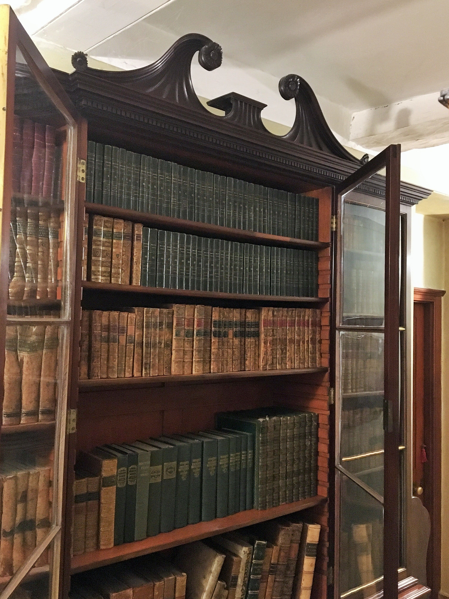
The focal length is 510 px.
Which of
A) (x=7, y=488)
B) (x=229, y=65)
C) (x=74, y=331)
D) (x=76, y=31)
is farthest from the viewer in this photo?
(x=229, y=65)

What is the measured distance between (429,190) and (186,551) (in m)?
2.10

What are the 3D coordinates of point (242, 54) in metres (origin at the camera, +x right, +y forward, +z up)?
(0.08, 2.35, 1.12)

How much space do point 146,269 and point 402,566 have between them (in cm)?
214

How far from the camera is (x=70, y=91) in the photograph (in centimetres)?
152

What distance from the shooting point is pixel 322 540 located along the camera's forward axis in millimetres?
2273

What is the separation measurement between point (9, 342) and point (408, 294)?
7.33 ft

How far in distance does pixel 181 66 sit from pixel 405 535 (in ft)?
8.18

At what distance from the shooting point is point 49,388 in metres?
1.42

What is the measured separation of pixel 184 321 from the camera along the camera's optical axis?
1908mm

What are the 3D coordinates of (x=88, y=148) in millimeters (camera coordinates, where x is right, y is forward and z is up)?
(-437, 1649, 484)

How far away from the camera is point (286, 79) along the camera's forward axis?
80.3 inches

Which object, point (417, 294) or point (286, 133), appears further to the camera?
point (417, 294)

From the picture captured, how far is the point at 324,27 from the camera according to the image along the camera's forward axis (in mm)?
2102

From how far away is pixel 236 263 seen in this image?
2070 mm

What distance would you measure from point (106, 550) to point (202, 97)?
6.11 ft

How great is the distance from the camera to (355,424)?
7.38ft

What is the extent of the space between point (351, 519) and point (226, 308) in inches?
42.8

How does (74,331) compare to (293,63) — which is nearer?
(74,331)

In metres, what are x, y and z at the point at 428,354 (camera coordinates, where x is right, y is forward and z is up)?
(1.56, 3.94, -0.42)

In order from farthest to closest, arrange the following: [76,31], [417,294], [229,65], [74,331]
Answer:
[417,294] > [229,65] > [76,31] > [74,331]

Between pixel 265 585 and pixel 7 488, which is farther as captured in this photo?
pixel 265 585

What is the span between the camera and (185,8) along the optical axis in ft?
6.51
